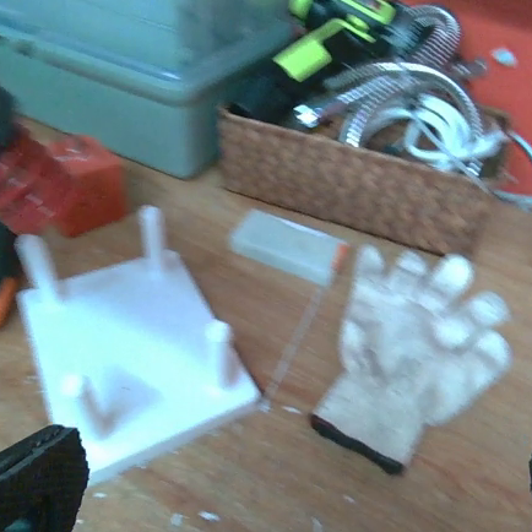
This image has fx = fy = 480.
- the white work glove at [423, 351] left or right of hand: right
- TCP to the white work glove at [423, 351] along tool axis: 0.21 m
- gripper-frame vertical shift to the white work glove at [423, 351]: down by 0.13 m
